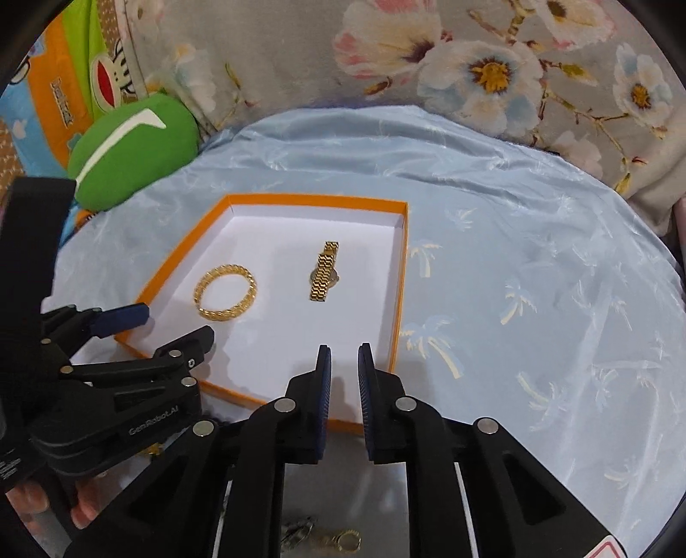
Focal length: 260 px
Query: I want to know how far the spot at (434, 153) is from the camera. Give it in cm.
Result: 32.6 centimeters
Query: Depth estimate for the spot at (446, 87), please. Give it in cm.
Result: 31.9 centimeters
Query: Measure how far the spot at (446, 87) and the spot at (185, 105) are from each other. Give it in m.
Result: 0.573 meters
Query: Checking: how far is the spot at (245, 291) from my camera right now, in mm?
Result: 216 millimeters
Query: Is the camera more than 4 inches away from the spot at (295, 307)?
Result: Yes
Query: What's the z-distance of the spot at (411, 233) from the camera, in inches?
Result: 10.2 inches
